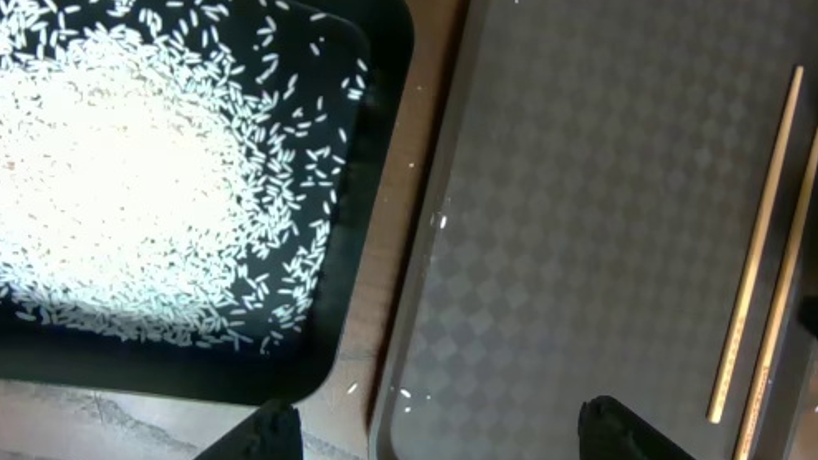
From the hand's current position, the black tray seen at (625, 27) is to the right.
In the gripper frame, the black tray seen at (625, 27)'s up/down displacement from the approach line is 4 cm up.
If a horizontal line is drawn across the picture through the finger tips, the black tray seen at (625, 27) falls above it.
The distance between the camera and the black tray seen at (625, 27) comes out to 30 cm.
